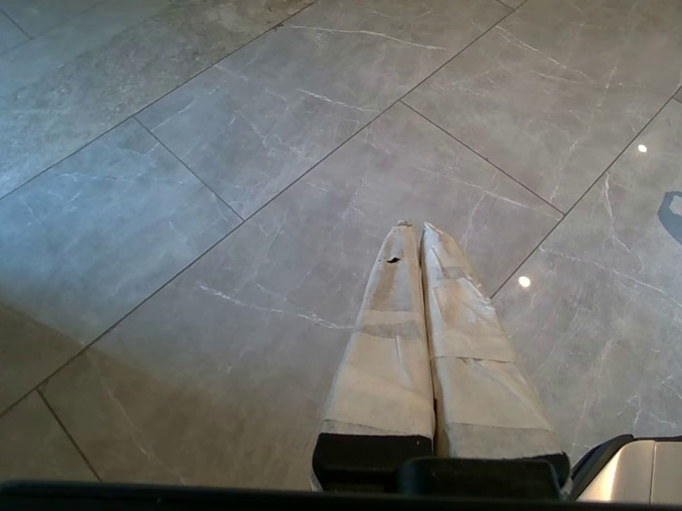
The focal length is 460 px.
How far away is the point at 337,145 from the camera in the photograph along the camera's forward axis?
0.934 metres

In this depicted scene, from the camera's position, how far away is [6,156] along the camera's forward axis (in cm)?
97.1

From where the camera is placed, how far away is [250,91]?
3.342ft

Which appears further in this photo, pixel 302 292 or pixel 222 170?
pixel 222 170

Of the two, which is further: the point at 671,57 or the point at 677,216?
the point at 671,57

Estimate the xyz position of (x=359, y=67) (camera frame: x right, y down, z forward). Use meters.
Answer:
(0.044, -0.422, 1.037)

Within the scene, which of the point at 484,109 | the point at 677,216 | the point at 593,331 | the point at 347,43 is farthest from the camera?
the point at 347,43

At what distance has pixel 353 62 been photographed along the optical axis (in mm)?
1045

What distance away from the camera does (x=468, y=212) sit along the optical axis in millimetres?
841

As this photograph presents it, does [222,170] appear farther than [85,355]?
Yes

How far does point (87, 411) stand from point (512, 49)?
1.102 metres

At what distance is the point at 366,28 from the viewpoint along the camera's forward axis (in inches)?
43.23

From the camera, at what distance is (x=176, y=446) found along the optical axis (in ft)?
2.242

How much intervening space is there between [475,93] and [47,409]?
97.3 cm

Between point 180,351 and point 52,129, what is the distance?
1.940ft

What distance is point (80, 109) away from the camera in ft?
3.349

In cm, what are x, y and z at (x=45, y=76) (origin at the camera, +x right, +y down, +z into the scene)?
(-65.6, -40.0, 107.8)

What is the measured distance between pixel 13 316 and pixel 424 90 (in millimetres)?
880

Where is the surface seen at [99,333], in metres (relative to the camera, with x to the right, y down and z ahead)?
(-0.391, 0.127, 0.776)

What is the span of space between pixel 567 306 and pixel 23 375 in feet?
2.882

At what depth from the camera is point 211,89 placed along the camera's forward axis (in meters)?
1.028

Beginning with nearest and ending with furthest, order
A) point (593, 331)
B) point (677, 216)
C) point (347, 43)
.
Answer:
1. point (593, 331)
2. point (677, 216)
3. point (347, 43)

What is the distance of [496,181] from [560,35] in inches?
18.62
